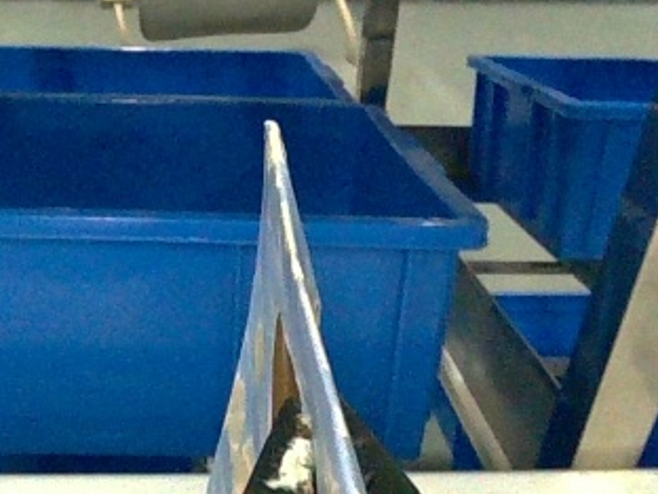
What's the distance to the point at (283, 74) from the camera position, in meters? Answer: 1.062m
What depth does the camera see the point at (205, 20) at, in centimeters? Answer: 174.2cm
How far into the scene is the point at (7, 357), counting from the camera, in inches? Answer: 19.4in
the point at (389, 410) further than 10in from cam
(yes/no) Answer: yes
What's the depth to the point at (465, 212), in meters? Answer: 0.522m
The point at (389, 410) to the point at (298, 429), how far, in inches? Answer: 18.4in
